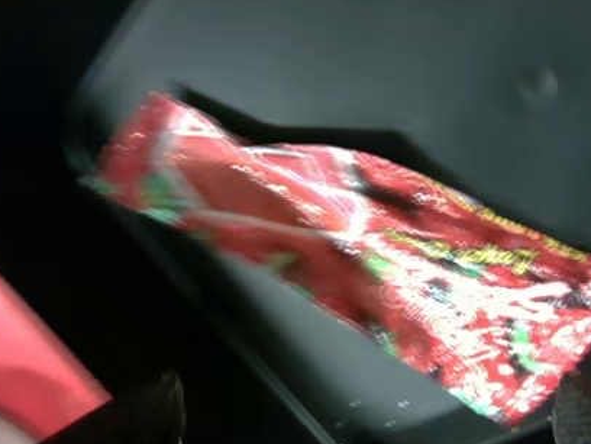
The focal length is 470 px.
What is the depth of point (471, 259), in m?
0.119
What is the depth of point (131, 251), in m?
0.152
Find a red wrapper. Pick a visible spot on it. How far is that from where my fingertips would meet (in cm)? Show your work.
Where the fingertips would meet: at (366, 393), depth ≈ 9.5 cm
Red wrapper: at (485, 302), depth ≈ 12.2 cm
Ahead = object depth - fingertip depth = 12.2 - 9.5 = 2.7 cm
Right of the fingertips ≈ 3.1 cm
Down from the fingertips ≈ -1.4 cm
Straight-line distance = √(ahead² + right² + down²) = √(2.7² + 3.1² + (-1.4)²) = 4.3 cm
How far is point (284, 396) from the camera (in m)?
0.162
